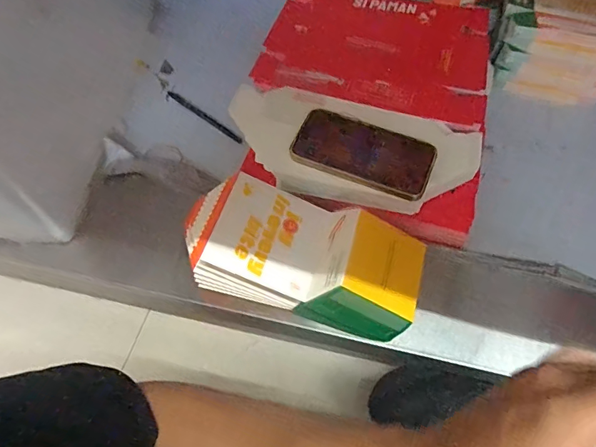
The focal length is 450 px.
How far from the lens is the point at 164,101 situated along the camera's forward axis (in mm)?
676

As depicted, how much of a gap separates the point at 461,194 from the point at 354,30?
277 millimetres

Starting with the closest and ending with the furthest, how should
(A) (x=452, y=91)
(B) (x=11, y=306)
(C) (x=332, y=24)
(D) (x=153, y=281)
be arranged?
(A) (x=452, y=91)
(C) (x=332, y=24)
(D) (x=153, y=281)
(B) (x=11, y=306)

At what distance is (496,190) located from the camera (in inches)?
22.90

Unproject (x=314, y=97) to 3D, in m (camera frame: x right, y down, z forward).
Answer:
(0.023, -0.162, 0.571)

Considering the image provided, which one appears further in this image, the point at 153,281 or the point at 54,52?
the point at 54,52

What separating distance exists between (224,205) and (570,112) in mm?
531

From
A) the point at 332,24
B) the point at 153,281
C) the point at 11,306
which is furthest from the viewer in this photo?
the point at 11,306

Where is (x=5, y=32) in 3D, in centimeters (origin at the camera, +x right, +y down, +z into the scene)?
(-46.8, -31.1, 76.5)

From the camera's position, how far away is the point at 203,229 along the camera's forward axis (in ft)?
1.441

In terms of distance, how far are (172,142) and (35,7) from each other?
351 millimetres

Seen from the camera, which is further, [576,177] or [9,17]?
[9,17]

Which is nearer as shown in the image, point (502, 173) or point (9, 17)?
point (502, 173)

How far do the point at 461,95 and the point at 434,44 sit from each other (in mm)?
94

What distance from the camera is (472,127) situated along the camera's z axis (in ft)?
1.746

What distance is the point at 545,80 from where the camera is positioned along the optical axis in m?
0.593

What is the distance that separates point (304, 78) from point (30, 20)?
1.672 feet

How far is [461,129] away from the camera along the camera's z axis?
52.5 cm

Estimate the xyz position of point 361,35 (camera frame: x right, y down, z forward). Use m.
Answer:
(0.089, -0.261, 0.608)

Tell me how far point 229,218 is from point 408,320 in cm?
20.5

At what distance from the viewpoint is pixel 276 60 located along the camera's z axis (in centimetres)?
58.5

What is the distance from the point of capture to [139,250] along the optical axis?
27.04 inches

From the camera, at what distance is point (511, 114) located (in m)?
0.620
